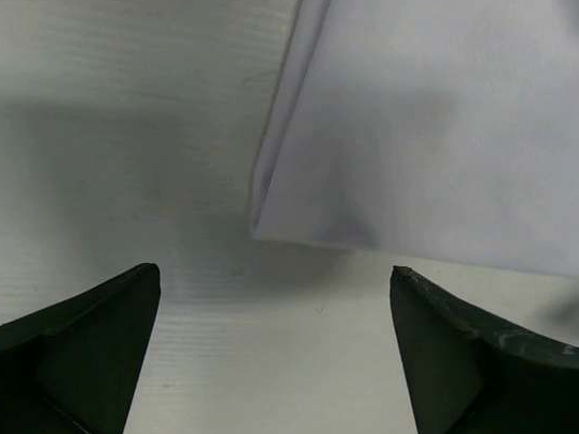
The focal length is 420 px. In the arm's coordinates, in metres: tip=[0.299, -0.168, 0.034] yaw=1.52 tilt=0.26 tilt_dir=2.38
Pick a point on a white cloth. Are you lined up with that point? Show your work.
White cloth: pixel (456, 124)
Spot straight below the gripper: (264, 236)
Error right in the image ≈ 0.067 m
Error up in the image ≈ 0.044 m
Image right, in the arm's axes = (cos(yaw), sin(yaw)) = (cos(1.52), sin(1.52)) = (0.051, 0.999)
Image up, in the arm's axes = (-sin(yaw), cos(yaw)) = (-0.999, 0.051)
Move = error right · image right + error up · image up = 0.067 · (0.051, 0.999) + 0.044 · (-0.999, 0.051) = (-0.041, 0.069) m
Goal = tip + move = (0.299, -0.168) + (-0.041, 0.069) = (0.258, -0.099) m
Length of the move = √((-0.041)² + 0.069²) = 0.080 m
Lined up (within 0.02 m)? 0.080 ≥ 0.02, so no
